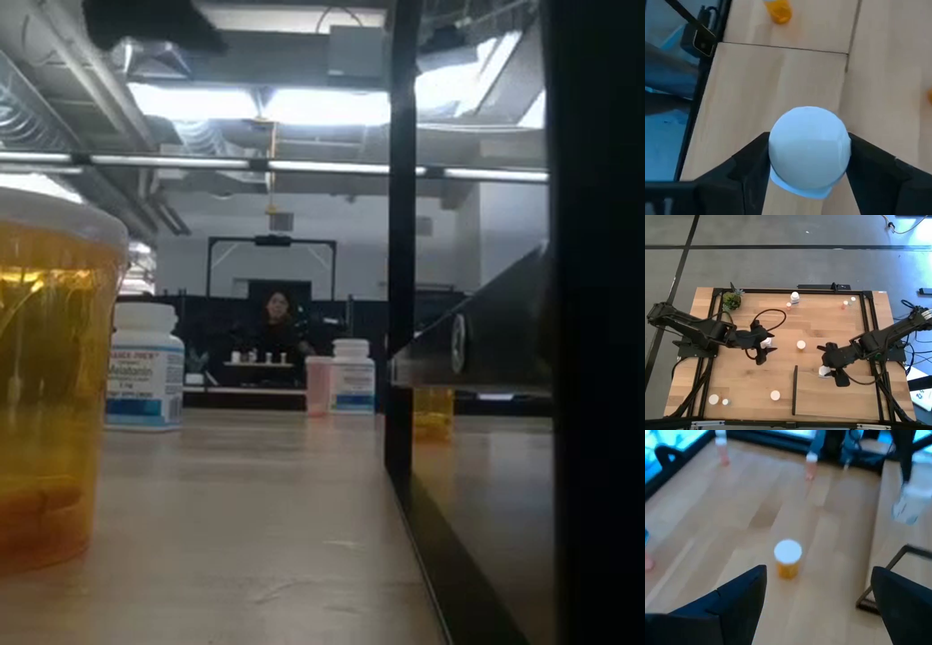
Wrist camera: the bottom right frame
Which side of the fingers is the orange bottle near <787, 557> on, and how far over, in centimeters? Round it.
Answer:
left 3 cm
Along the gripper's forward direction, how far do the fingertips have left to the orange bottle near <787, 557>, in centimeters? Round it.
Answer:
20 cm
